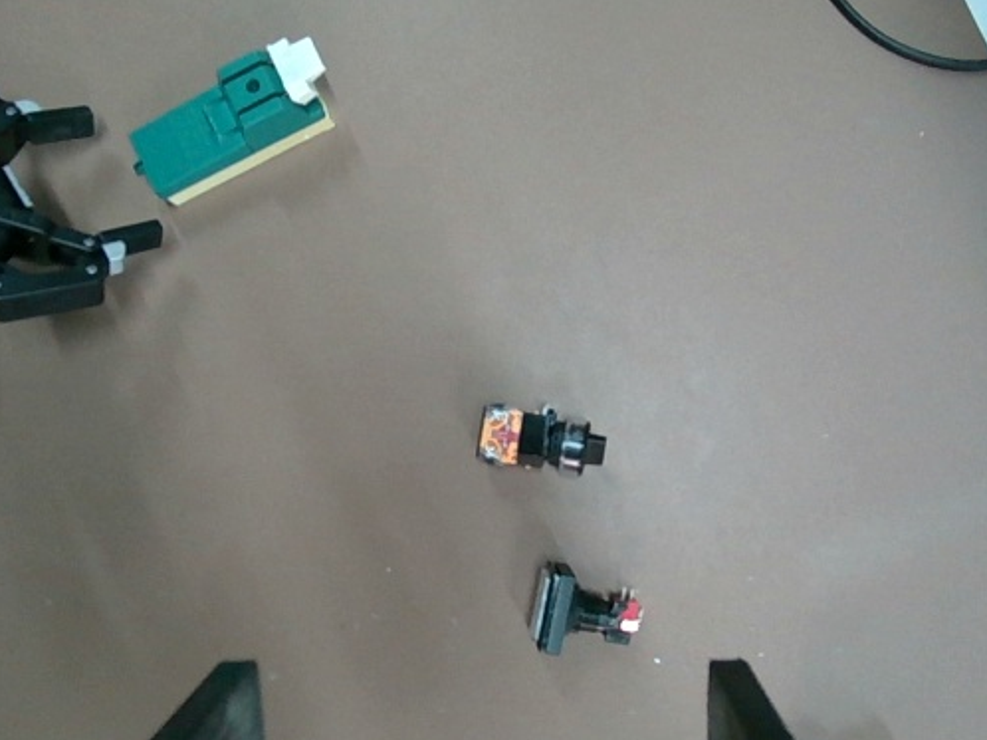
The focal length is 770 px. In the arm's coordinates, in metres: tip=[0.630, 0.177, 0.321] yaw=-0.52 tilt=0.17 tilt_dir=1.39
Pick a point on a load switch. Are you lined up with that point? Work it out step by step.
Load switch: pixel (230, 125)
Going straight down, the gripper lands at: (540, 526)
Error right in the picture ≈ -0.189 m
Error up in the picture ≈ 0.251 m
Picture right, in the arm's axes = (cos(yaw), sin(yaw)) = (cos(-0.52), sin(-0.52)) = (0.868, -0.497)
Picture up, in the arm's axes = (-sin(yaw), cos(yaw)) = (0.497, 0.868)
Move = error right × picture right + error up × picture up = -0.189 × (0.868, -0.497) + 0.251 × (0.497, 0.868) = (-0.039, 0.312) m
Goal = tip + move = (0.630, 0.177) + (-0.039, 0.312) = (0.591, 0.489) m
Distance to move = √((-0.039)² + 0.312²) = 0.314 m
Lined up (within 0.02 m)? 0.314 ≥ 0.02, so no
